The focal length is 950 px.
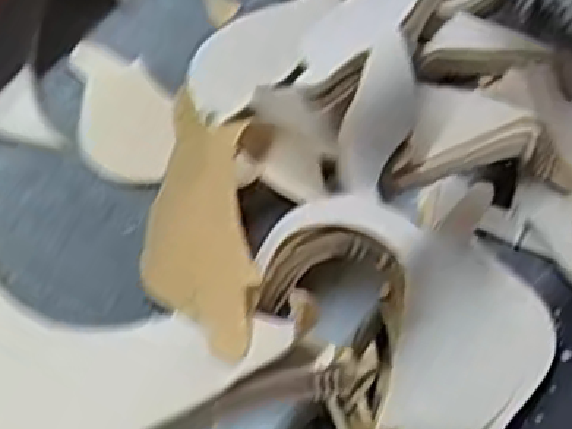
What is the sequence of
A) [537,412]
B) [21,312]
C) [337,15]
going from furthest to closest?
[337,15]
[21,312]
[537,412]

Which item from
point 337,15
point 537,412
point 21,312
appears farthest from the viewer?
point 337,15

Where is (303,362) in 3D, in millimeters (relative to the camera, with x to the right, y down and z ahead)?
(9, 76, 486)

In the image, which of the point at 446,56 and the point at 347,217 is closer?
the point at 347,217

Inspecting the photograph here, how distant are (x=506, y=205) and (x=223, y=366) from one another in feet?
0.668

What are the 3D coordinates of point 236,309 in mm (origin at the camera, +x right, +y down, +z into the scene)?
(-26, 50, 505)

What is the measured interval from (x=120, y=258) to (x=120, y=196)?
46 mm

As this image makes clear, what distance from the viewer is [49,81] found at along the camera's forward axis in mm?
649

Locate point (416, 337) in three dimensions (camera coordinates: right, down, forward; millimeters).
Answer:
(67, 63, 482)

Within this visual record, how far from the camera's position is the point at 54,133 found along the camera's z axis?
613 millimetres

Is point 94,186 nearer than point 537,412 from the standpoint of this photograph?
No

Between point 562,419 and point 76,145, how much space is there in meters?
0.338

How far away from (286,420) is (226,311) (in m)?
0.066

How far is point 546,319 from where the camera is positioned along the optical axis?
52.7 centimetres

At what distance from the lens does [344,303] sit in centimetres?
53.3

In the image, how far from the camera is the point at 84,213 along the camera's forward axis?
585 millimetres

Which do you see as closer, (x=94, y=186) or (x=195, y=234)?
(x=195, y=234)

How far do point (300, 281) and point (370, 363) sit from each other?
64mm

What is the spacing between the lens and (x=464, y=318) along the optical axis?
500 millimetres

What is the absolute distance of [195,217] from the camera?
0.543m

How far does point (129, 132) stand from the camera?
614 mm

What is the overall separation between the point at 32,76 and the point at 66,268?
0.150 meters

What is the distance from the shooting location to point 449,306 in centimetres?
49.6
